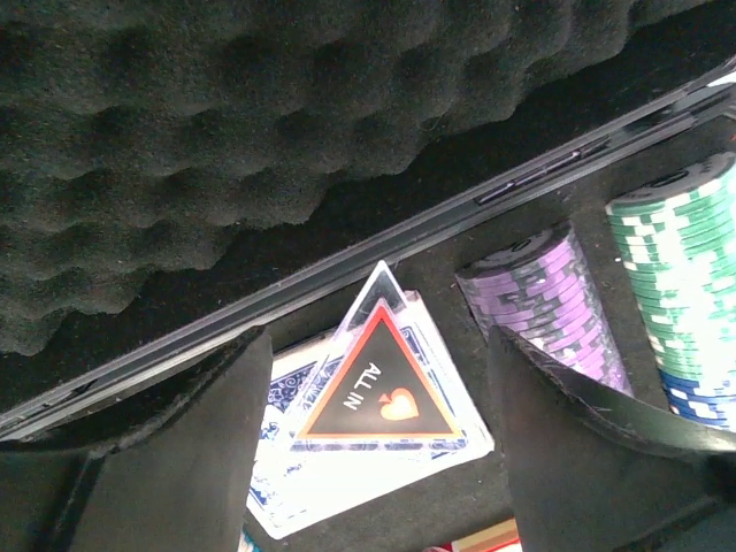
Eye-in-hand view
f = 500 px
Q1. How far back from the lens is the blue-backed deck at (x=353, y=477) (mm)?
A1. 176

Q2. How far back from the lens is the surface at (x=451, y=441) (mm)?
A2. 169

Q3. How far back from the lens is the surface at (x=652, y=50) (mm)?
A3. 135

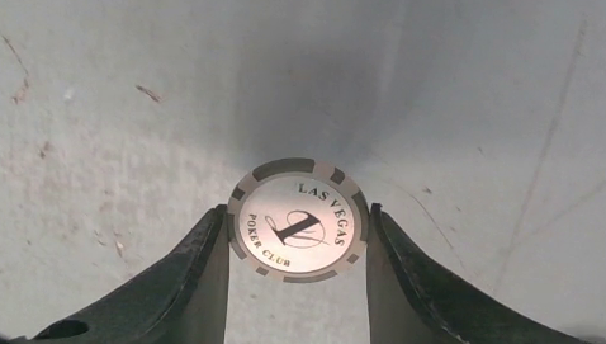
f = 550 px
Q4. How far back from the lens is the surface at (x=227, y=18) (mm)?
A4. 146

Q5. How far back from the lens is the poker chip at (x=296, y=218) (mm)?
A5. 147

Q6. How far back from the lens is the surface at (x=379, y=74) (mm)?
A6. 154

